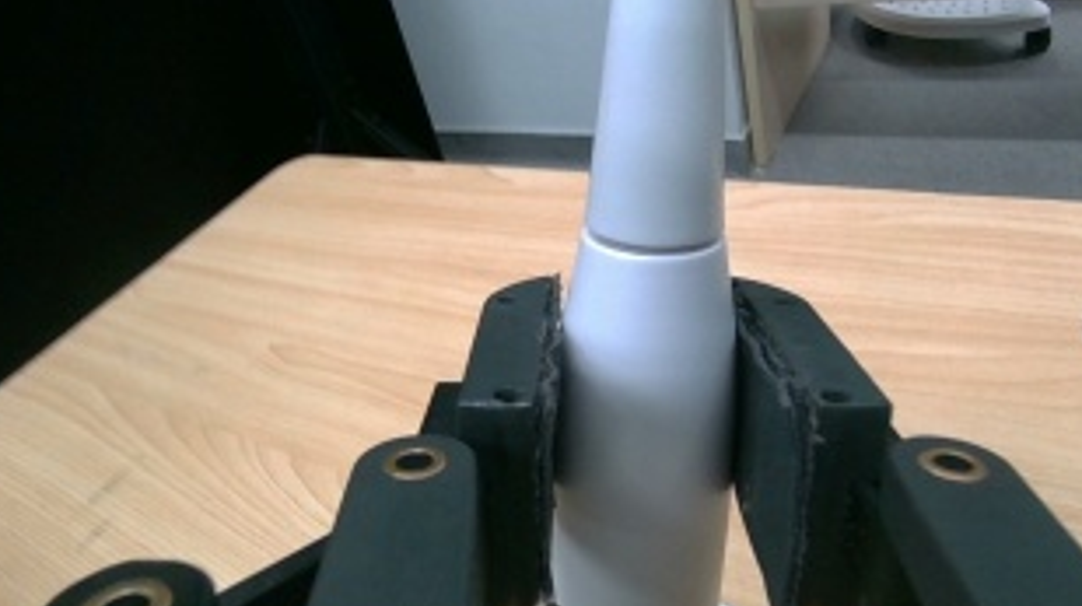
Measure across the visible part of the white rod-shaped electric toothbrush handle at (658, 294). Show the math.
Real size ≈ 1.9 cm
Edges: (572, 291), (729, 298)
Size in pixels = √((729 - 572)² + (298 - 291)²) = 157 px
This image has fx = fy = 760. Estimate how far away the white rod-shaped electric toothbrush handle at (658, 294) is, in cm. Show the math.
Depth = focal length × real size / size in pixels = 760 × 1.9 / 157 = 9.2 cm
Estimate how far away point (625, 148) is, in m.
0.08
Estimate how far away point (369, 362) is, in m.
0.38
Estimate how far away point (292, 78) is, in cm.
136.4
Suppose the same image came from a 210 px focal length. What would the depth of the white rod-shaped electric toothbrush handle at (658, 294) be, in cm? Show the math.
Depth = focal length × real size / size in pixels = 210 × 1.9 / 157 = 2.5 cm
